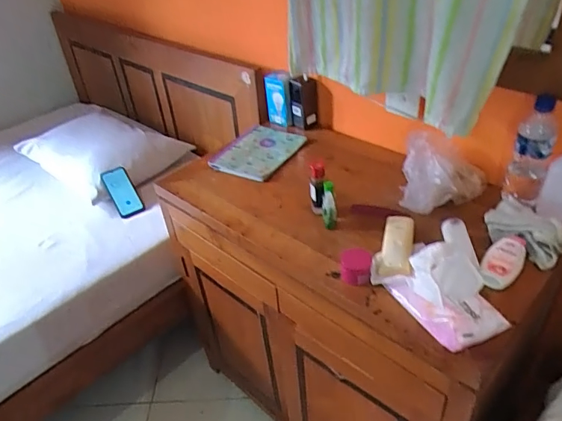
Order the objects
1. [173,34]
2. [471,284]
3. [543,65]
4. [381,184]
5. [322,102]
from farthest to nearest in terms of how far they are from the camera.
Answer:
[173,34] → [322,102] → [381,184] → [543,65] → [471,284]

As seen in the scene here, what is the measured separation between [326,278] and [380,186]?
1.194ft

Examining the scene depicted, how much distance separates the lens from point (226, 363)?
138.2 cm

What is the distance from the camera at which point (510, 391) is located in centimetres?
100.6

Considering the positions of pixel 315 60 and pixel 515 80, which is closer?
pixel 515 80

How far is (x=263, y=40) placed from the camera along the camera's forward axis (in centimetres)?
114.3

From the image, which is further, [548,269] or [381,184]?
[381,184]

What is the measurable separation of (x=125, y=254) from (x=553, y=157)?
1.073 meters

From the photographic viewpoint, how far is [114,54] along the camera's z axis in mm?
1683

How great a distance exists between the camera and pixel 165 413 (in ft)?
4.623

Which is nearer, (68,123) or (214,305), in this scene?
(214,305)

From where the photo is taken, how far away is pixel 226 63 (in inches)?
50.06

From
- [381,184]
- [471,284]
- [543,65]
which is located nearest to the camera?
[471,284]

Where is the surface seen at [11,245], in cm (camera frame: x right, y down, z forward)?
(-77.3, 10.2, 131.4)

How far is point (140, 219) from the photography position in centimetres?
135.4

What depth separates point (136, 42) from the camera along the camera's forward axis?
59.31 inches

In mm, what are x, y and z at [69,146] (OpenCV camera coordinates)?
(-724, -219, 1571)

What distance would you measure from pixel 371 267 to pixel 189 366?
3.146 ft

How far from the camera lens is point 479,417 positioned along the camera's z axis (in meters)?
1.032

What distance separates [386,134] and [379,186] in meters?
0.210

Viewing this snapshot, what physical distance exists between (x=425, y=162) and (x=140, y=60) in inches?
42.45

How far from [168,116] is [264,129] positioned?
0.531 m

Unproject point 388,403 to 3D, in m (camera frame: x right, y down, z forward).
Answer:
(0.191, 0.342, 0.811)
